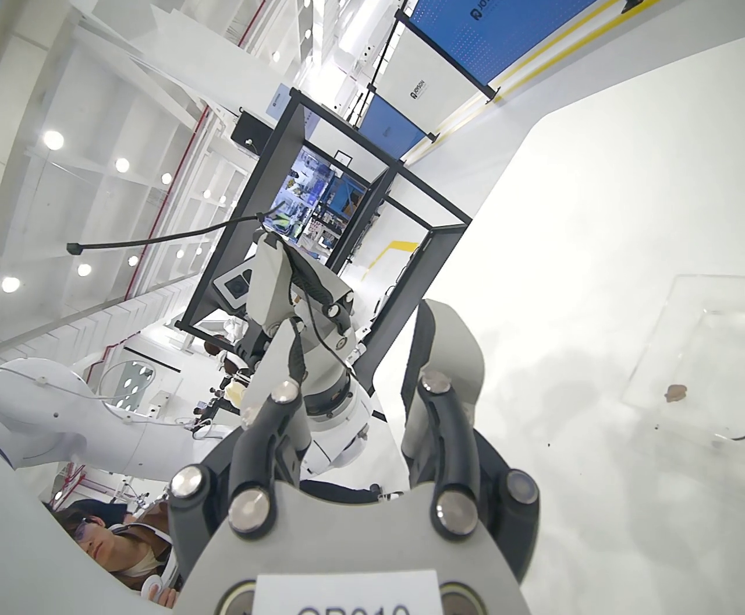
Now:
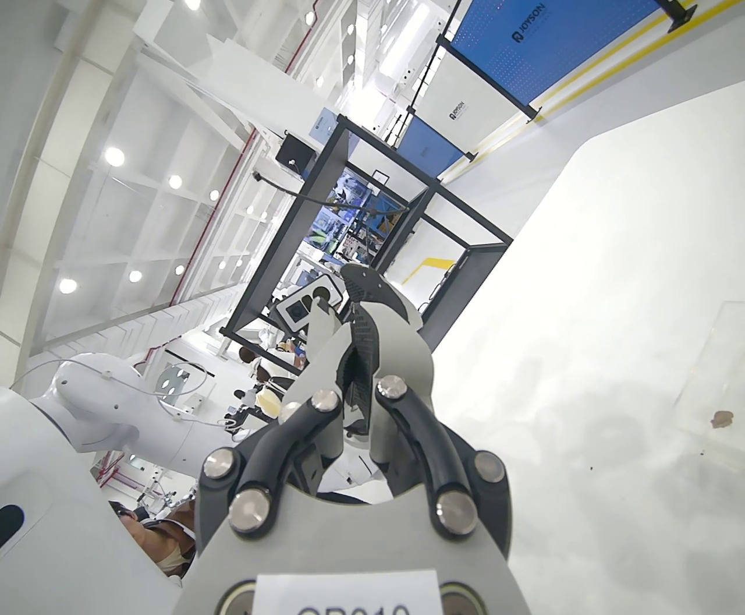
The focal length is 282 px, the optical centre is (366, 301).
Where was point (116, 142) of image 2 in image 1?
[54, 124]
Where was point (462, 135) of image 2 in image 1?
[423, 115]
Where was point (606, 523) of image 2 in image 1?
[565, 496]
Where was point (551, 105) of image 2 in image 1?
[510, 85]
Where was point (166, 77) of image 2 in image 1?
[106, 51]
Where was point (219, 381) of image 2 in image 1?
[186, 376]
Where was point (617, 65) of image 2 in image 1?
[574, 45]
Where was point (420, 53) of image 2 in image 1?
[380, 29]
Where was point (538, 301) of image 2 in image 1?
[497, 280]
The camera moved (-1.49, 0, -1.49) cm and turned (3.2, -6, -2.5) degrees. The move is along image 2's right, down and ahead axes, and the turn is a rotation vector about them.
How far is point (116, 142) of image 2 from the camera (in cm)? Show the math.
In image 1: (54, 124)
Lens distortion: too large to triangulate
Depth: about 258.1 cm
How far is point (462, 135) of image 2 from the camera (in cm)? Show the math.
In image 1: (423, 115)
Lens distortion: too large to triangulate
Depth: about 384.7 cm
